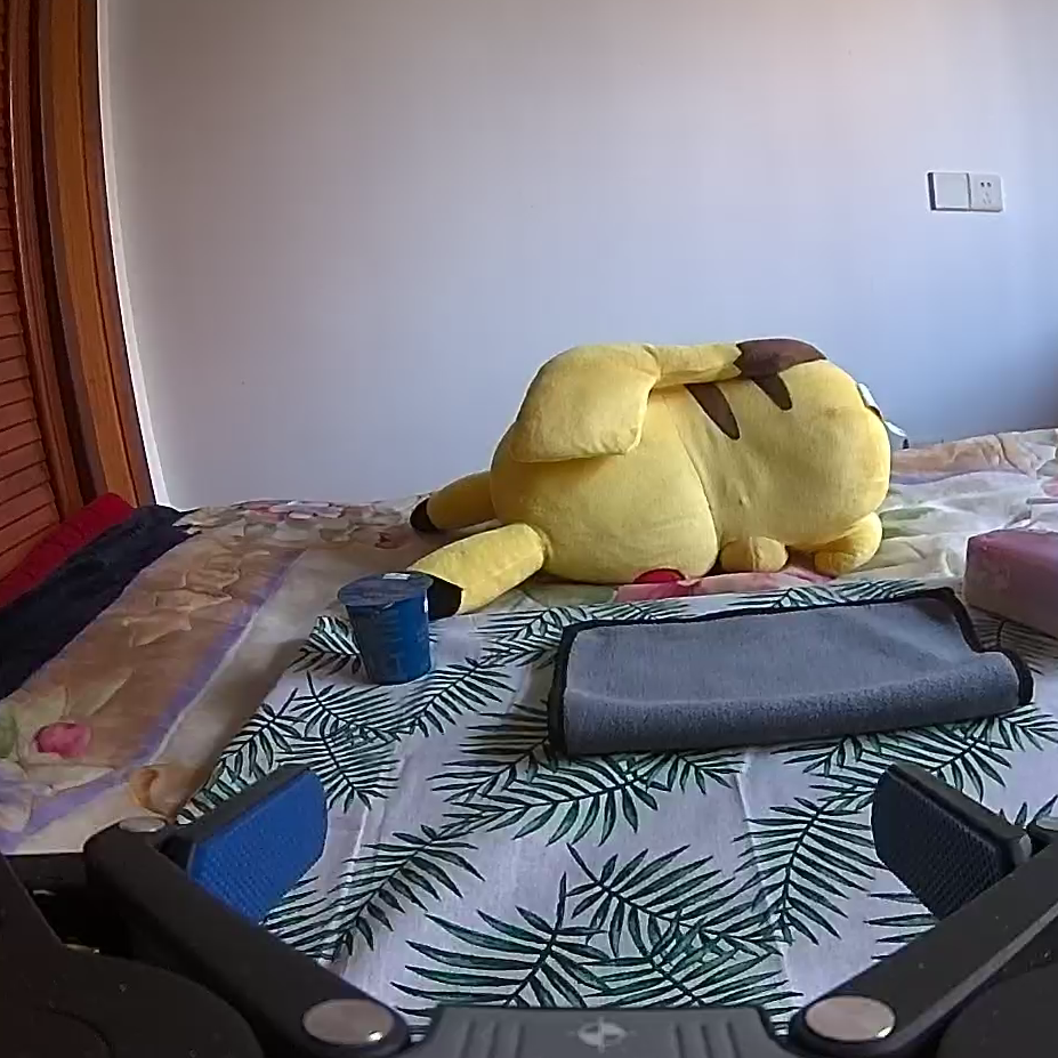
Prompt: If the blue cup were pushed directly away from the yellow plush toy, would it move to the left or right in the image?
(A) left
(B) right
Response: A

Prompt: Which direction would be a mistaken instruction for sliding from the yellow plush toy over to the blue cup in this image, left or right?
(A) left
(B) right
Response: B

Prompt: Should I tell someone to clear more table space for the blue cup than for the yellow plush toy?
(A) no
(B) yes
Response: A

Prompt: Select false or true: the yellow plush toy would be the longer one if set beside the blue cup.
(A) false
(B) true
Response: B

